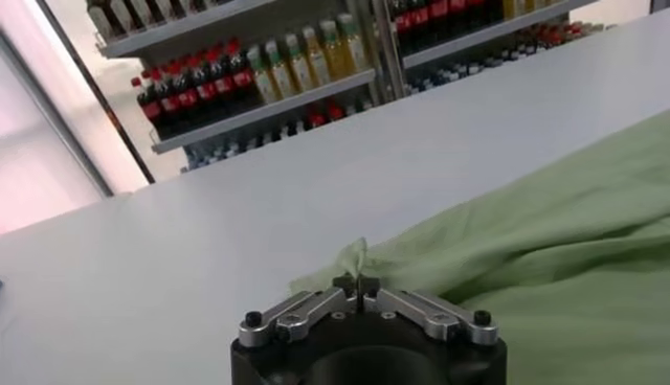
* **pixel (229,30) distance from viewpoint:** 56 in.
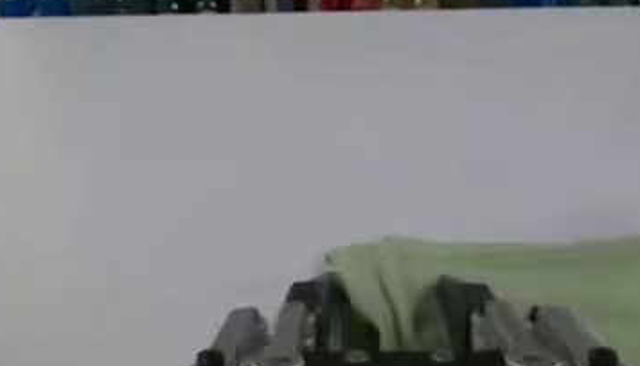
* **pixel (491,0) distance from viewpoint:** 41 in.
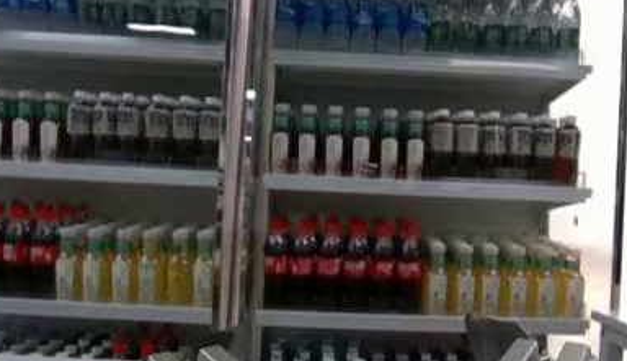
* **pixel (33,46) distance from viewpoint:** 58 in.
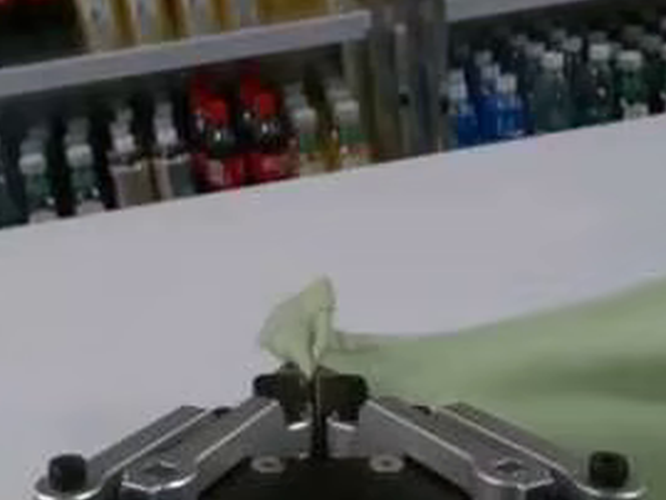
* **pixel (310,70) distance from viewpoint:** 56 in.
